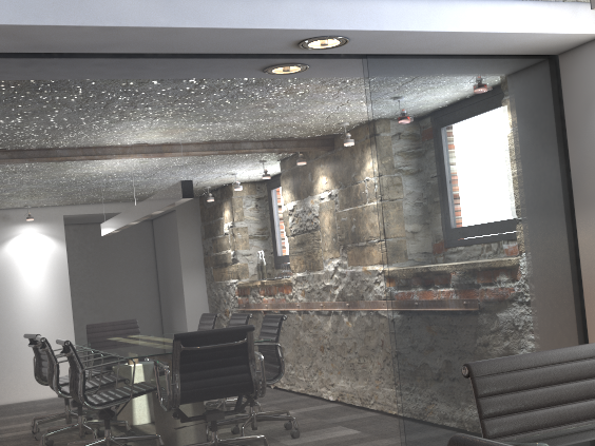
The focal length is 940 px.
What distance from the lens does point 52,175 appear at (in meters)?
3.58

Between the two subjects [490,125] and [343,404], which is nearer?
[343,404]

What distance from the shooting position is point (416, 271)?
13.3 feet

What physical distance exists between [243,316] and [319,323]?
0.33 metres

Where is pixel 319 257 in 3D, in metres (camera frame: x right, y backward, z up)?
(0.09, -3.92, -0.15)

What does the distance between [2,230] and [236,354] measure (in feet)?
3.30

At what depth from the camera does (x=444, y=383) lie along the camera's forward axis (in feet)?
13.3

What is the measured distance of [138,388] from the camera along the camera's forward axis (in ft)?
11.9

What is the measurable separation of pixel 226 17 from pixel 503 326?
6.08 ft

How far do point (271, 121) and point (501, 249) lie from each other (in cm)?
120

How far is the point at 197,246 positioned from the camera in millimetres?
3749

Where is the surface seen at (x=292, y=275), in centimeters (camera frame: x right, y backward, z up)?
(-2, -388, -22)

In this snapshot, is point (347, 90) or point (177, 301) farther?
point (347, 90)

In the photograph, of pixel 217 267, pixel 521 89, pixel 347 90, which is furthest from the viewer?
pixel 521 89

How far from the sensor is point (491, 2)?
3.84 metres

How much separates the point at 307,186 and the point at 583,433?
2193mm

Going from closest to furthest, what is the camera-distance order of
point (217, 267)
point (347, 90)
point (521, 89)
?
1. point (217, 267)
2. point (347, 90)
3. point (521, 89)

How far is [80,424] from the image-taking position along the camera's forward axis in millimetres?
3537

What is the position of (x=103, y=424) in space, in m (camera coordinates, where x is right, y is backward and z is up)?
(-0.73, -3.57, -0.76)

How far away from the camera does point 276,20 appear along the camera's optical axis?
11.5ft

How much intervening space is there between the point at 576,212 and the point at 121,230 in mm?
2103

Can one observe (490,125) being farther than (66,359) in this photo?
Yes

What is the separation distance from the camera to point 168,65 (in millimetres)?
3772
